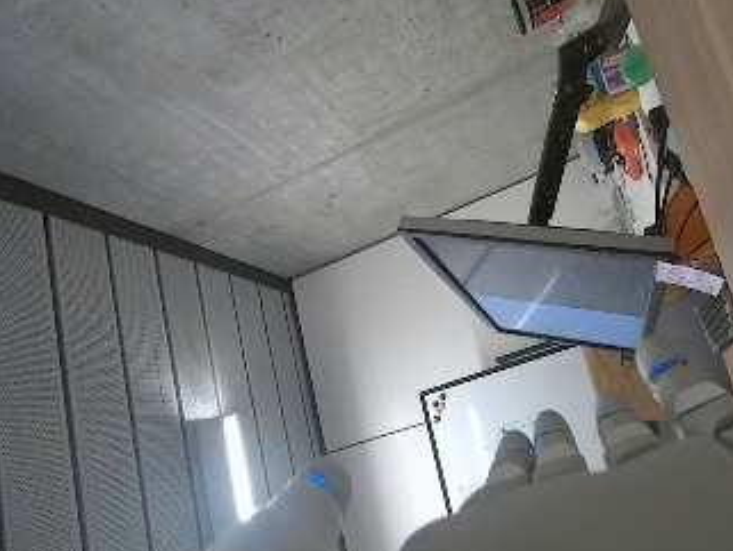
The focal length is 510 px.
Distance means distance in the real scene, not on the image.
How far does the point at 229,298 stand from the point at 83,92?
1.02 meters

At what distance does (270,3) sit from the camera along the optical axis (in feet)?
4.28

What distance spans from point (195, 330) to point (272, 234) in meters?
0.51

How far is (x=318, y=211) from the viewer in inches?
87.46

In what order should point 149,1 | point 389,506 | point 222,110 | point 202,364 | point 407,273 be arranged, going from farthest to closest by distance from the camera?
1. point 407,273
2. point 389,506
3. point 202,364
4. point 222,110
5. point 149,1

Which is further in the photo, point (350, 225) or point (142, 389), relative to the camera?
point (350, 225)

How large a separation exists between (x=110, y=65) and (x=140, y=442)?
39.54 inches

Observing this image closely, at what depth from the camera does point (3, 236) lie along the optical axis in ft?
5.22

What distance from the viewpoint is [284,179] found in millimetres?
1969

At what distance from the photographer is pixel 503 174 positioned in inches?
90.29

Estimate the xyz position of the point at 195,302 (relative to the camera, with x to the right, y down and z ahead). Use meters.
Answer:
(-0.664, 0.116, 2.141)

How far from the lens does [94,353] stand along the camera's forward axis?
5.516 feet

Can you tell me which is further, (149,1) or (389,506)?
(389,506)

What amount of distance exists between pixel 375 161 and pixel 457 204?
61.5cm

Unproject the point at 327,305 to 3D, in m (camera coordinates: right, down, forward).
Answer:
(-0.183, 0.155, 2.685)

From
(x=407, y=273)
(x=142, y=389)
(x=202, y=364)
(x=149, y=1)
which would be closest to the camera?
(x=149, y=1)

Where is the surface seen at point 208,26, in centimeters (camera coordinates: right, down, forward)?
(-35.1, -52.1, 132.5)

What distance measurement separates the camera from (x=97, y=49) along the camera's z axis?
4.358 ft

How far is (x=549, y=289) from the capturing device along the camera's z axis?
31.00 inches

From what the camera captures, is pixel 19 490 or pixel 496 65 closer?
pixel 19 490

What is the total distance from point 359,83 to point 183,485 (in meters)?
1.33

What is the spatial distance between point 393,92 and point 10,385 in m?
1.30

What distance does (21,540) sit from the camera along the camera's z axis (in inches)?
51.73
